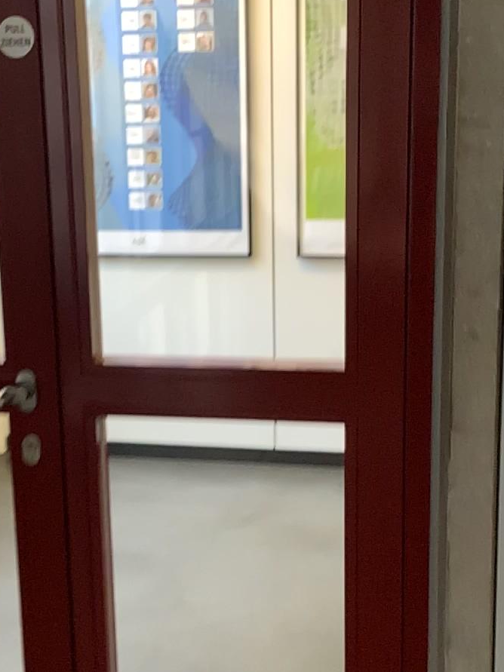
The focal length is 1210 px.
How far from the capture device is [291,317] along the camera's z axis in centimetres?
462

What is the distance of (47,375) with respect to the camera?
1930 mm

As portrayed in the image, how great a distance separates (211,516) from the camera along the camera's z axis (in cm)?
427

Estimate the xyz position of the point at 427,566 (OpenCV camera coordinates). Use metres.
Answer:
(0.27, 0.36, 1.88)

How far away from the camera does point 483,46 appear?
163cm

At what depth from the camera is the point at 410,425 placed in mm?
1841

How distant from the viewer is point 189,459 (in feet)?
16.0

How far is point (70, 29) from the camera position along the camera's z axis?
184cm

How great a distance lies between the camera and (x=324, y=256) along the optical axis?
15.0 feet

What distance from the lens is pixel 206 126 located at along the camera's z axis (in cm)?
452
